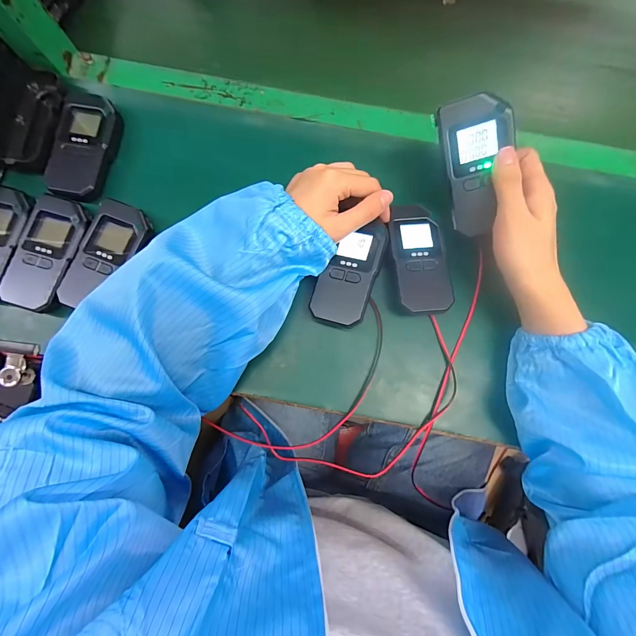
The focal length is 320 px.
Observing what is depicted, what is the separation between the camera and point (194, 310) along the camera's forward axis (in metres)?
0.276

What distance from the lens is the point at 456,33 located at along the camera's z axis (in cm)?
41.7

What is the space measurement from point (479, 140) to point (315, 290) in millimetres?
196

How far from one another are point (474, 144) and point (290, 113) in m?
0.204

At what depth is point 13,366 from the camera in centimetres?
32.5

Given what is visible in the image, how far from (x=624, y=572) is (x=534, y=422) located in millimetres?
107

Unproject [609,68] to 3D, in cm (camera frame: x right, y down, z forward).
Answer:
(38.3, -32.8, 42.0)

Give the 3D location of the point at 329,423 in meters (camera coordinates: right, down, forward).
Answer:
(0.020, 0.176, 0.533)

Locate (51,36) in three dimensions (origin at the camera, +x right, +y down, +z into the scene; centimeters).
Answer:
(-28.1, -29.6, 33.7)

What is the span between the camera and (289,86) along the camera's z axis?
0.506 meters

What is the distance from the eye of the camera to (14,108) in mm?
344

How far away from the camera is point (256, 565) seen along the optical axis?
0.766 feet

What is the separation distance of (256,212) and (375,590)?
1.094 ft

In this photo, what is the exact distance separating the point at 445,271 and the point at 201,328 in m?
0.239

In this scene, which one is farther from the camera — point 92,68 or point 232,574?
point 92,68

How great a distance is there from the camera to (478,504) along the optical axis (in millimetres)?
450

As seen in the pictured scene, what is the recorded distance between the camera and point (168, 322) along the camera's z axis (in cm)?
27.2

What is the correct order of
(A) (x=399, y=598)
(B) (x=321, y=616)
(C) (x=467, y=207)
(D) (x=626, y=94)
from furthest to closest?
1. (D) (x=626, y=94)
2. (C) (x=467, y=207)
3. (A) (x=399, y=598)
4. (B) (x=321, y=616)

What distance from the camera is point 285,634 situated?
19.0cm

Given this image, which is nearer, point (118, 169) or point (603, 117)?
point (118, 169)

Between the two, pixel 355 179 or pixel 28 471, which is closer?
pixel 28 471

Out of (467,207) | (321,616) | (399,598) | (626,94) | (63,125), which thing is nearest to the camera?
(321,616)

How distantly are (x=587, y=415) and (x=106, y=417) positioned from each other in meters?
0.381
